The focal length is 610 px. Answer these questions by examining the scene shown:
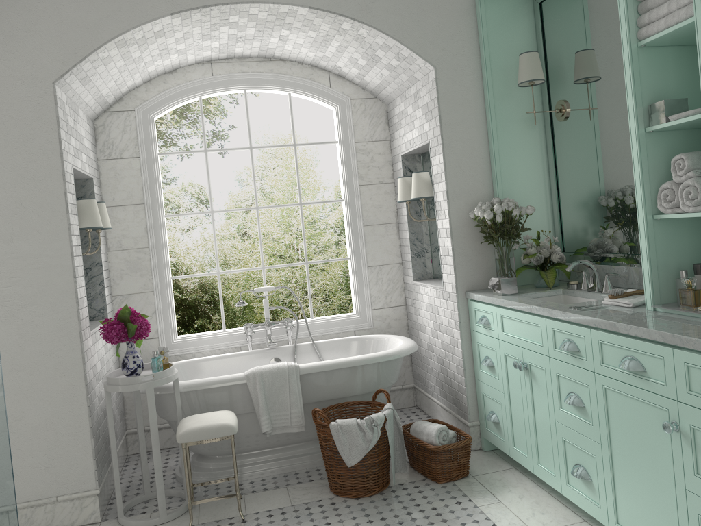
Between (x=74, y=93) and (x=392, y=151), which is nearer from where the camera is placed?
(x=74, y=93)

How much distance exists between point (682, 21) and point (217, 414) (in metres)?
3.26

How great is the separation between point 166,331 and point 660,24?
13.5ft

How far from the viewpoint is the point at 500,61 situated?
434 cm

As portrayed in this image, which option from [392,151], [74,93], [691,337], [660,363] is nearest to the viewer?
[691,337]

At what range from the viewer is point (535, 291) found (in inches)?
157

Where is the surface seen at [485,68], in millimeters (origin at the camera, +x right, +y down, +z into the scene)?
(957, -1200, 4317)

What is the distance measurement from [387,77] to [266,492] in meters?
3.22

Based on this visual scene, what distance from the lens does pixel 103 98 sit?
466 centimetres

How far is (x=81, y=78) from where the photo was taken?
4.00 m

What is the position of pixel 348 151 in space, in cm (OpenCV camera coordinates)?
(-2, -77, 539)

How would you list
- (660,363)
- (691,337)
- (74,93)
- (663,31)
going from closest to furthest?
(691,337) → (660,363) → (663,31) → (74,93)

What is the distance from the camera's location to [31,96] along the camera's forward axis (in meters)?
3.72

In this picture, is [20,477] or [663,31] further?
[20,477]

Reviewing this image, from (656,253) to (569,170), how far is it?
1409mm

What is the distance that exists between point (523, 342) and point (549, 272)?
649 millimetres

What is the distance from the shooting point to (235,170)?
1019 cm

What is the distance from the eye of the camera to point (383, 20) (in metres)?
4.21

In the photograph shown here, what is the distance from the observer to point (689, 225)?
2.93m

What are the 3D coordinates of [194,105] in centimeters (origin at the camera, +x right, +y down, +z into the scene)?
(-259, -218, 1005)

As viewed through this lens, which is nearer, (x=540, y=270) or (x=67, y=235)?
(x=67, y=235)

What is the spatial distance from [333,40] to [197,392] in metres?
2.75

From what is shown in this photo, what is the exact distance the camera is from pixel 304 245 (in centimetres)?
533
